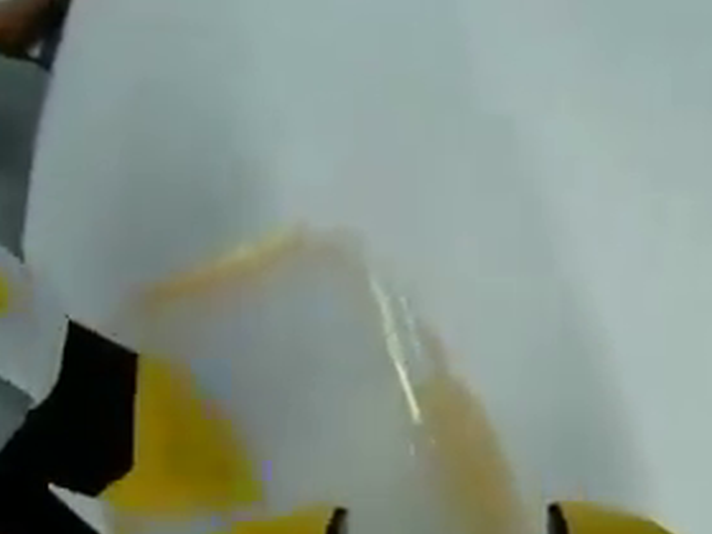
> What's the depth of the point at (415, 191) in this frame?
24.2 cm
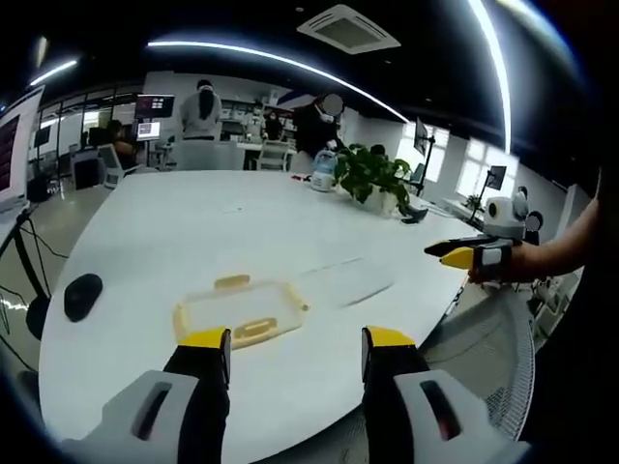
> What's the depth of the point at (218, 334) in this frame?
9.0 cm
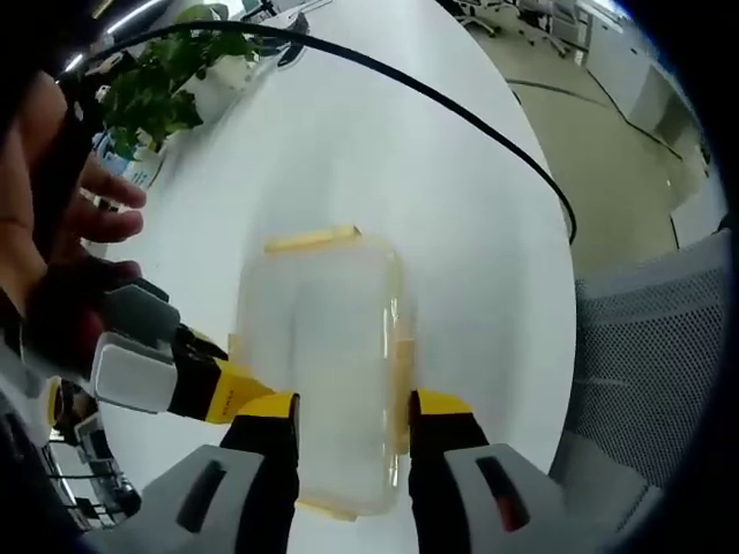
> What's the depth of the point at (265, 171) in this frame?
27.0 cm
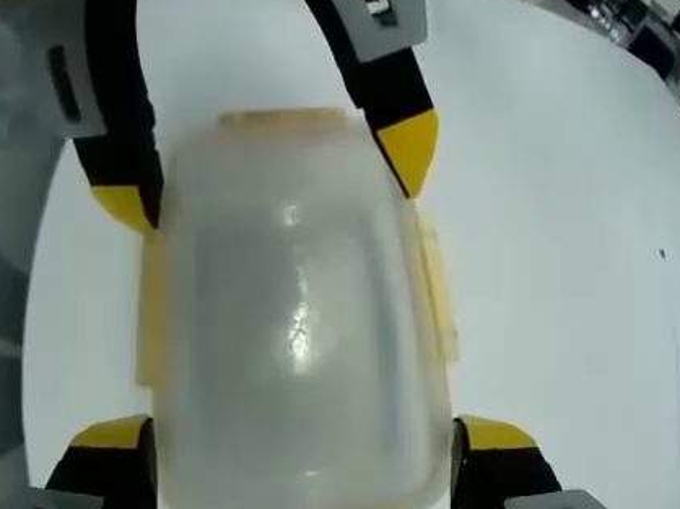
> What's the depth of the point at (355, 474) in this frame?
14.7 cm
